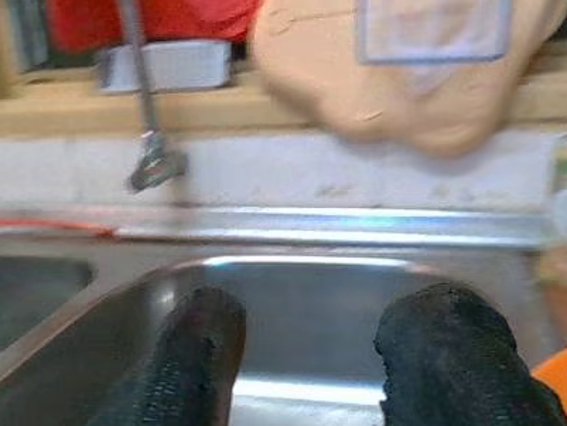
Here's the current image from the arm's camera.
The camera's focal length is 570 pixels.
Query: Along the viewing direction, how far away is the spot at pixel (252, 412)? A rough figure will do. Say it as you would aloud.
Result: five hundred fifty-eight millimetres
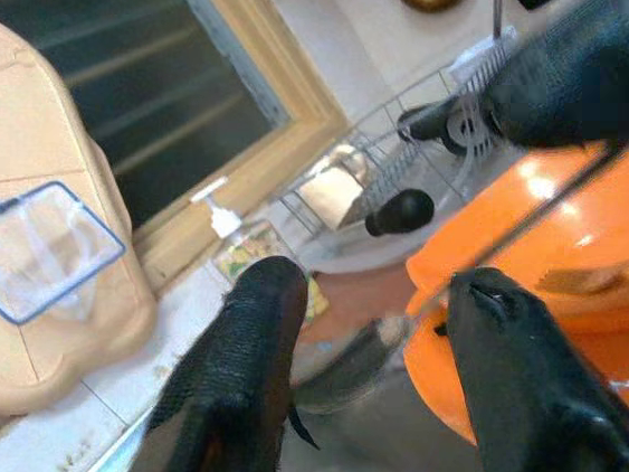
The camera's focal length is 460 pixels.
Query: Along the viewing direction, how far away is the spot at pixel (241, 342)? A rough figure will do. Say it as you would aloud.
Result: sixty-eight millimetres
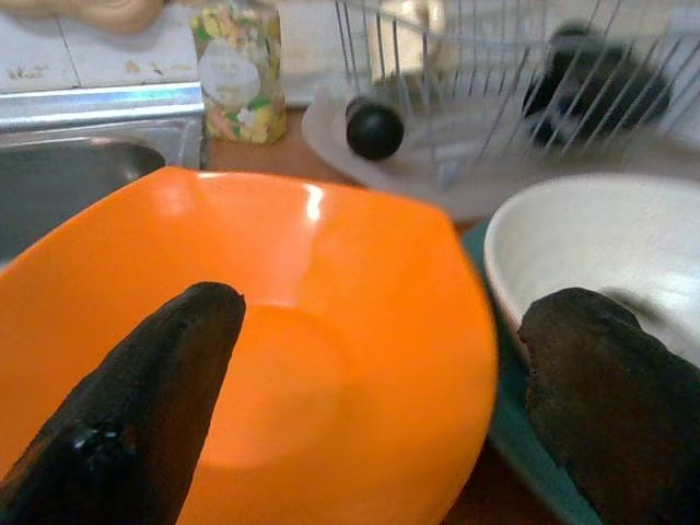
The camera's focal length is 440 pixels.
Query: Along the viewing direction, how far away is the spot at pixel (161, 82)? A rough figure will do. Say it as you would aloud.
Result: five hundred fourteen millimetres
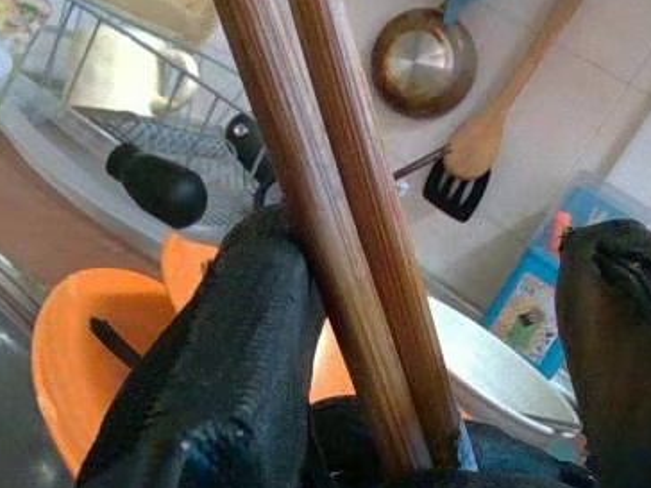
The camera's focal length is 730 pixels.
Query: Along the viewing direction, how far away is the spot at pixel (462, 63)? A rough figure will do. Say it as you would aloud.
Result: eight hundred seventy-six millimetres
